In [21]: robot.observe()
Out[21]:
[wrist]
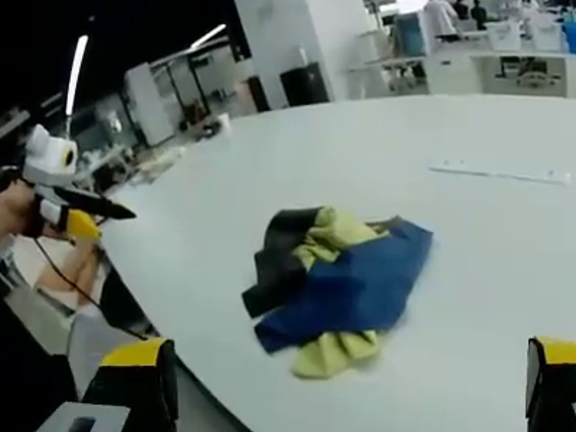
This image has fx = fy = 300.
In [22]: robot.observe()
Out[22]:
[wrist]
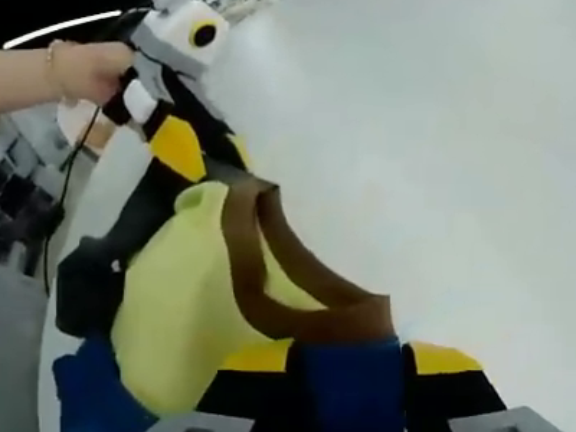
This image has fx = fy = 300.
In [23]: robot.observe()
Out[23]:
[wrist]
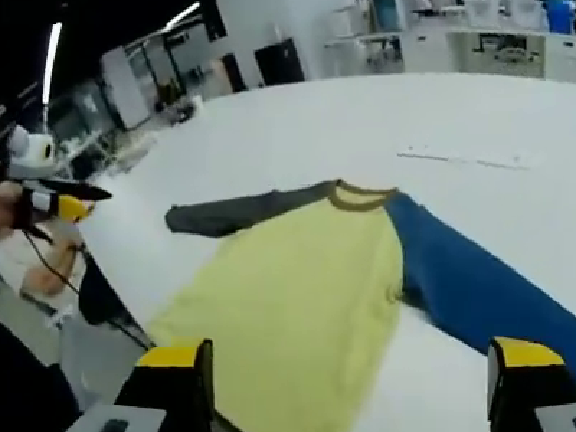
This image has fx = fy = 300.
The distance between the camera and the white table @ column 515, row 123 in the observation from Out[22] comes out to 163 millimeters.
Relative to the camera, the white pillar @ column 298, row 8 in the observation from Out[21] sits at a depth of 2534 millimeters.
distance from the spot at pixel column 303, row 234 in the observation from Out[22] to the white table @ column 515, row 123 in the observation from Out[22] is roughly 169 millimeters
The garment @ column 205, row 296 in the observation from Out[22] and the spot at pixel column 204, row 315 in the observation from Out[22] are 9 millimeters apart.
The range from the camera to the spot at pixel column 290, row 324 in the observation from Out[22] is 136 millimeters.
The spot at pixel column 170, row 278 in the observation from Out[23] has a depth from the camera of 570 millimeters.
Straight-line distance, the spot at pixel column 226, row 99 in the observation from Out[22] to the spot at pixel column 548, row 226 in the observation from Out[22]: 413 millimeters.
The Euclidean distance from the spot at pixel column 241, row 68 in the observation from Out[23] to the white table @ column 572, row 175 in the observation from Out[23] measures 3571 millimeters.
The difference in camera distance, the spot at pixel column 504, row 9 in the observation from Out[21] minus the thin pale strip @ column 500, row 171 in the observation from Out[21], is 3244 millimeters.
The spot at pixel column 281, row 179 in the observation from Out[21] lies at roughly 818 millimeters from the camera.
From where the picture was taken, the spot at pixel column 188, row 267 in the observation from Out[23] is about 578 millimeters away.
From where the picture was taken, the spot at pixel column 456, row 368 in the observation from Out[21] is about 250 millimeters away.
